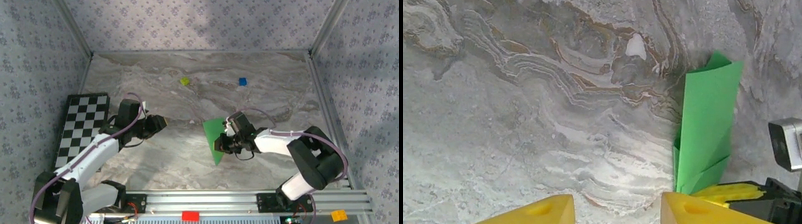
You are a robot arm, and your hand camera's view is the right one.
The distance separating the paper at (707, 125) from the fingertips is 224 mm.
